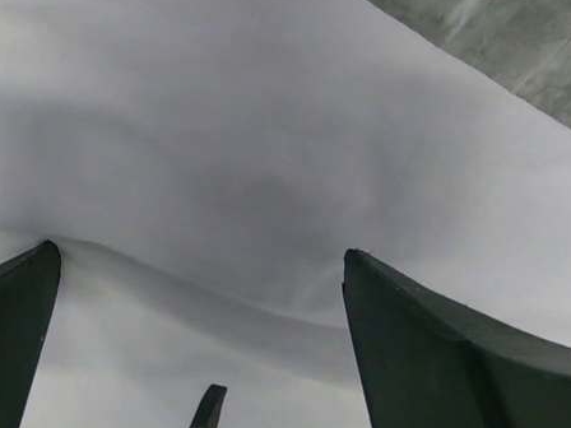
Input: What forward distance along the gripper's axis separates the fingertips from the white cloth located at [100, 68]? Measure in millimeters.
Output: 26 millimetres
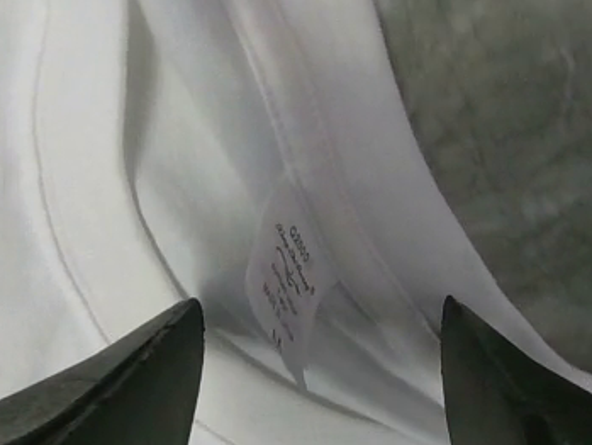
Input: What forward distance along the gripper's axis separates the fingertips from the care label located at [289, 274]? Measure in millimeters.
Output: 7 millimetres
